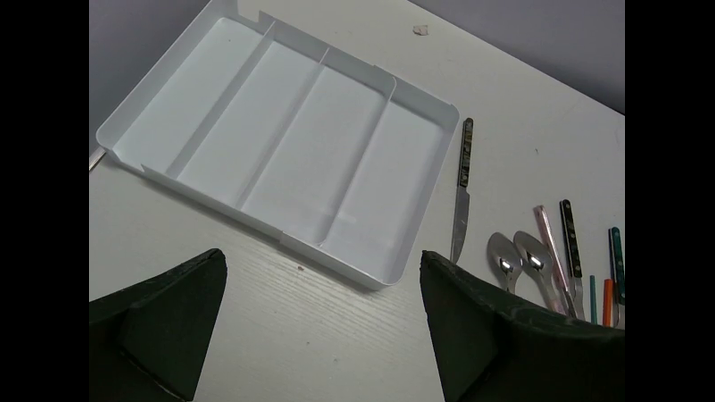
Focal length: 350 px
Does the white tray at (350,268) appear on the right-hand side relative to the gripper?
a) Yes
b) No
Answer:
a
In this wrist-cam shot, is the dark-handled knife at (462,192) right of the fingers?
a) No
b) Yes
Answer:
b
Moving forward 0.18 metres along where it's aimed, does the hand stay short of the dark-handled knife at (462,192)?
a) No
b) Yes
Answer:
b
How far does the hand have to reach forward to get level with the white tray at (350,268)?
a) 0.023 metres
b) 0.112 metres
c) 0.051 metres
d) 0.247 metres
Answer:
b
